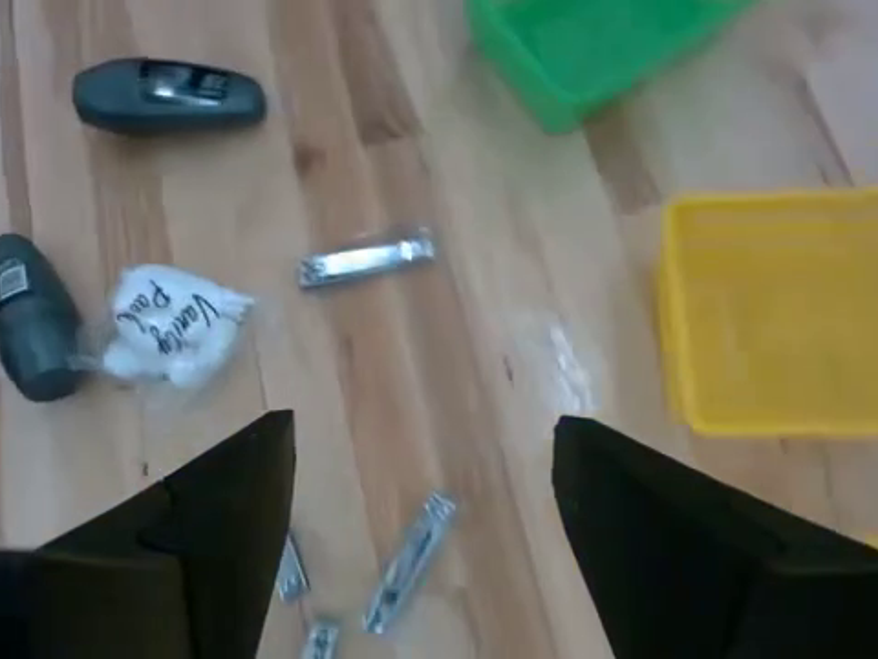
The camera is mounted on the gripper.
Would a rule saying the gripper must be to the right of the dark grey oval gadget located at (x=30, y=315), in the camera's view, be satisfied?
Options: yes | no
yes
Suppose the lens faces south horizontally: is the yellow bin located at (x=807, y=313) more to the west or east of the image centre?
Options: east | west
west
